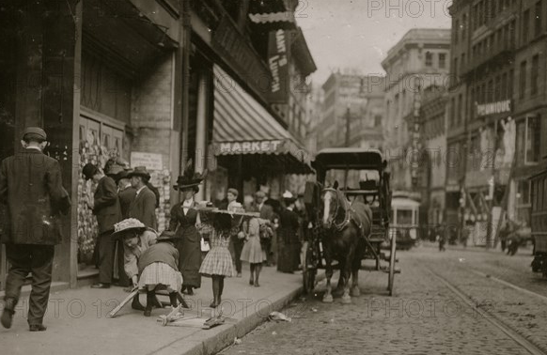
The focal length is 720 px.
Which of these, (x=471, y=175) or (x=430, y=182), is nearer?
(x=471, y=175)

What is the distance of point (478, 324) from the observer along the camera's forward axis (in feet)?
31.8

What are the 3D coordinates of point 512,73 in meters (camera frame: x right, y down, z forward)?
(17.22, -7.48, 52.03)

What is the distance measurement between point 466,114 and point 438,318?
55.2 m

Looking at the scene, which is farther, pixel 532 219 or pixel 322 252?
pixel 532 219

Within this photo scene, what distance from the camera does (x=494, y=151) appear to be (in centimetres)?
5336

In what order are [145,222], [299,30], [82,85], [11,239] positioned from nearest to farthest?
[11,239]
[145,222]
[82,85]
[299,30]

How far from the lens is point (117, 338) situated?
6.72m

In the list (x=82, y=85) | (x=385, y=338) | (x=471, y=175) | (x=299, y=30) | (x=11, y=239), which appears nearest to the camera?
(x=11, y=239)

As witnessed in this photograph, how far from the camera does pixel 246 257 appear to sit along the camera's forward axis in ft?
42.9

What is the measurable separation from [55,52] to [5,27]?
77 centimetres

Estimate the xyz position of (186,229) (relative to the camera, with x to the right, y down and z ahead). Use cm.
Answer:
(-115, 69, 955)

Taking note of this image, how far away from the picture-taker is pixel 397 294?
44.5 feet

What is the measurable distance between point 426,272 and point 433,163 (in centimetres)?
5451

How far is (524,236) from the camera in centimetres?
3343

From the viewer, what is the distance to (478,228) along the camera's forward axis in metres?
51.8

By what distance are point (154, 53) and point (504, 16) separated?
4294 centimetres

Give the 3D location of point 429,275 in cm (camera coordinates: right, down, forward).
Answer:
(416, 261, 1918)

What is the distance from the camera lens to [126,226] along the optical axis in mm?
8385

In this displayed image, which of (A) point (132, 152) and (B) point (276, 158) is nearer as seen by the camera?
(A) point (132, 152)

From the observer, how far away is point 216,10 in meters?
18.1

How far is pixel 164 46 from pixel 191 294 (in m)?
6.48

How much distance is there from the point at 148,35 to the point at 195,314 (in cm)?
722
